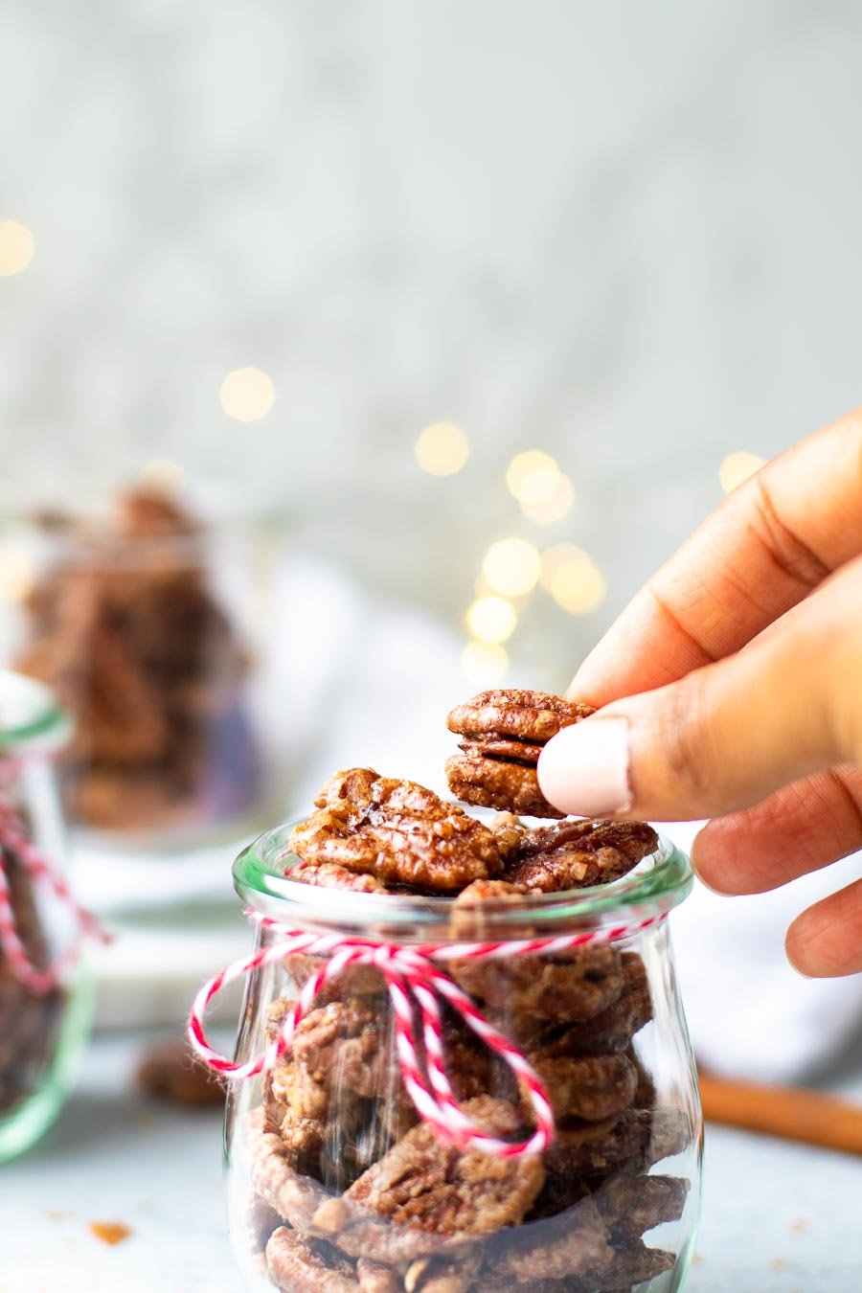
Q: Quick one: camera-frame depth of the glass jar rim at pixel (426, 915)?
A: Roughly 12.3 inches
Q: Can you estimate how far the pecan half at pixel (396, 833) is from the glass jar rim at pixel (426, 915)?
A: Roughly 0.8 inches
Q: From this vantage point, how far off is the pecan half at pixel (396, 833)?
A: Roughly 12.9 inches
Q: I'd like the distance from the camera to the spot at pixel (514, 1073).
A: Roughly 12.4 inches
